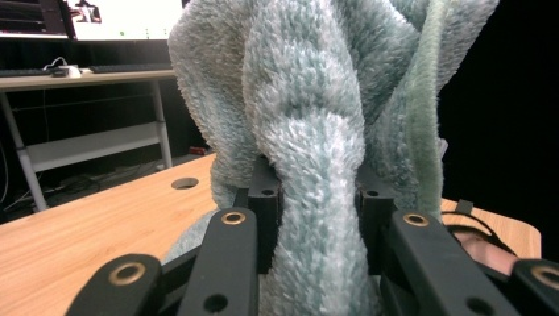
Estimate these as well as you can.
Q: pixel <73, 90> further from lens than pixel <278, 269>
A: Yes.
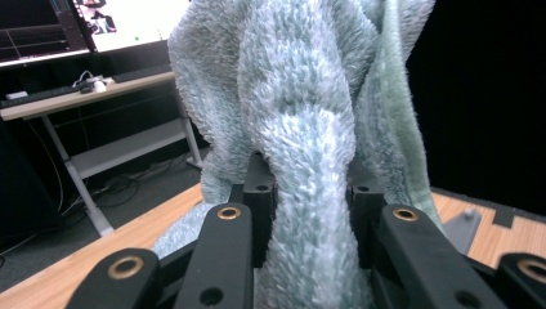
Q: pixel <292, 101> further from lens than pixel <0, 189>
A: No.
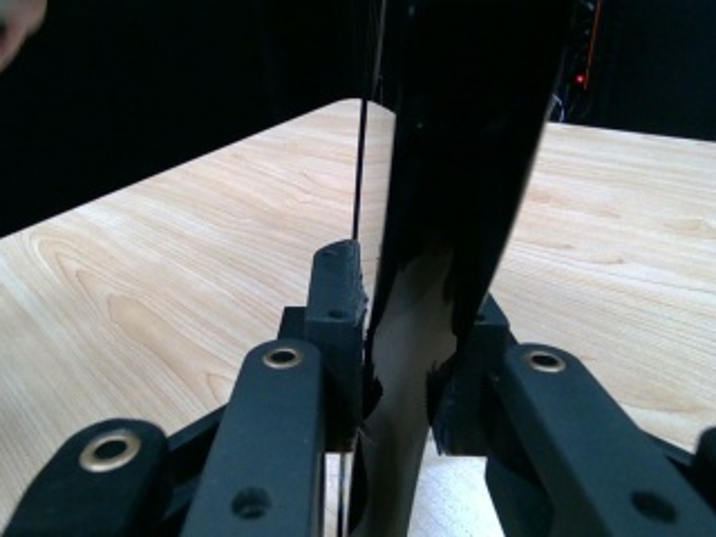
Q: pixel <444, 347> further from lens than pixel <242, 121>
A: No.
